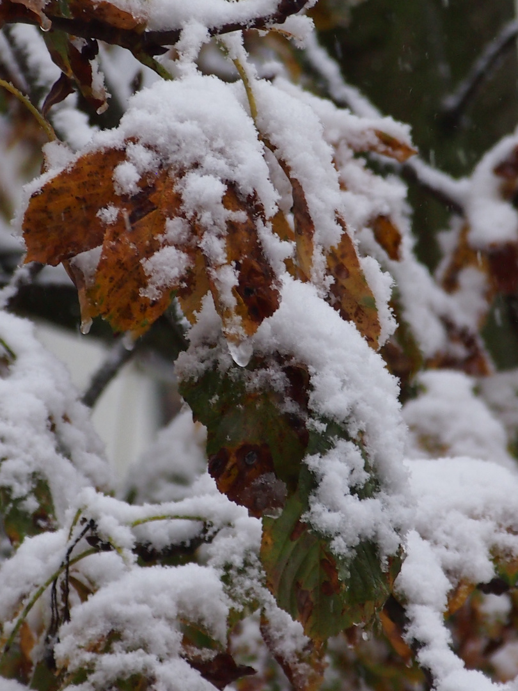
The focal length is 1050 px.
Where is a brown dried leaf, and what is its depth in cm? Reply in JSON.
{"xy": [130, 257], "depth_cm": 36.8}
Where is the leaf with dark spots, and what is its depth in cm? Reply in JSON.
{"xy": [246, 269], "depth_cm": 36.6}
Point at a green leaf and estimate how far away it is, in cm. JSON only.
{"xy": [251, 431], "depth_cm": 38.4}
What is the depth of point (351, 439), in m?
0.384
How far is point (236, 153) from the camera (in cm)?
37.4
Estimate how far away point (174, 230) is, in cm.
36.7
